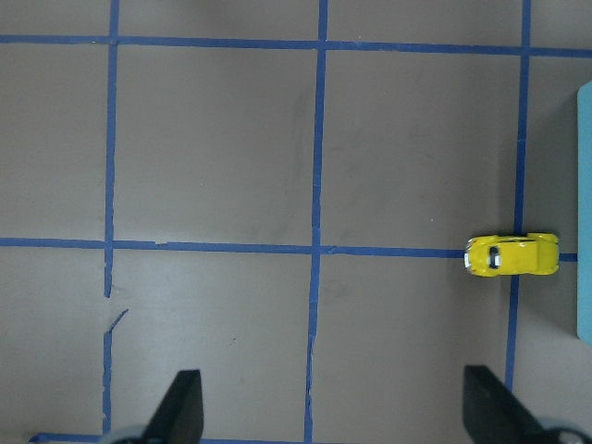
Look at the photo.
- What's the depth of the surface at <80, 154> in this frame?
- roughly 0.508 m
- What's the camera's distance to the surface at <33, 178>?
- roughly 0.510 m
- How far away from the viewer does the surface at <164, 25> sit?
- roughly 0.501 m
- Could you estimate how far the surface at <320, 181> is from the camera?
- roughly 0.508 m
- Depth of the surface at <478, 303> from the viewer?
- roughly 0.512 m
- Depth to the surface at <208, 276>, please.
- roughly 0.513 m
